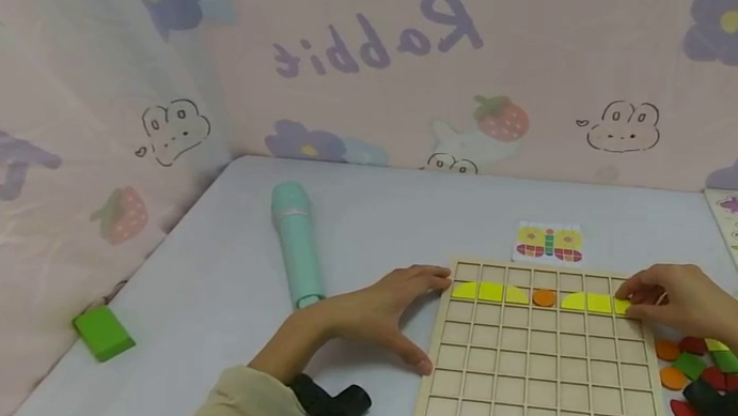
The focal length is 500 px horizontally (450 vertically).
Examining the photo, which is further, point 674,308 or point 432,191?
point 432,191

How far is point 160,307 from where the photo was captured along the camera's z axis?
58.3 cm

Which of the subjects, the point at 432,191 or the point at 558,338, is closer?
the point at 558,338

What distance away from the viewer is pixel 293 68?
0.641 meters

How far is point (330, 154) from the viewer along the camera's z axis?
29.56 inches

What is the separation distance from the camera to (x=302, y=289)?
0.550 metres

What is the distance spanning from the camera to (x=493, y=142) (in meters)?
0.654

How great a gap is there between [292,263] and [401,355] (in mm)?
179

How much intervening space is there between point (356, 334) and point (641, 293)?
0.966ft

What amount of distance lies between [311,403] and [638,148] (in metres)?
0.499

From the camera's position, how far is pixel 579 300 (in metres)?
0.499

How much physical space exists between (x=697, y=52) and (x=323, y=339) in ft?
1.628

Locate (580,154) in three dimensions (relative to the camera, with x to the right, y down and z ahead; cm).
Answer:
(27.8, -8.0, 62.5)

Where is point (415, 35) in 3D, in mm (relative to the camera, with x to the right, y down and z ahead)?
(51, -211, 555)

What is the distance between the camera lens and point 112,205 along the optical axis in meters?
0.549

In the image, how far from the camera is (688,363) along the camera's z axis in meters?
0.424

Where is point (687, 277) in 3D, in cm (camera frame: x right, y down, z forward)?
(29.3, 7.2, 41.2)

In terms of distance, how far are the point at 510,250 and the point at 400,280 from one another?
160mm

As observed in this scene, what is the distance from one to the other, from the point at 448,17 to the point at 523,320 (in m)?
0.364

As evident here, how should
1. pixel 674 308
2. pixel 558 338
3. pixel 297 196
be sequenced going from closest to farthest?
pixel 674 308, pixel 558 338, pixel 297 196

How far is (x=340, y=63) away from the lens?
61.4cm

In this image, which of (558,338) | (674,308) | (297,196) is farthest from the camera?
(297,196)
